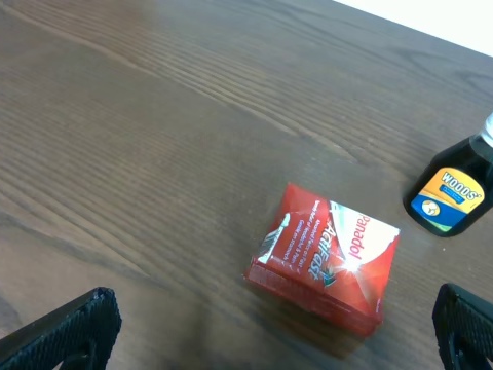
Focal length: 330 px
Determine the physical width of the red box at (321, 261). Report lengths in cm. Probably around 7.9 cm.
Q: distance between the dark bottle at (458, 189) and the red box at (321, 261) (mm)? My estimate is 115 mm.
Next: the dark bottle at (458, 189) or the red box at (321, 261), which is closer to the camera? I'd say the red box.
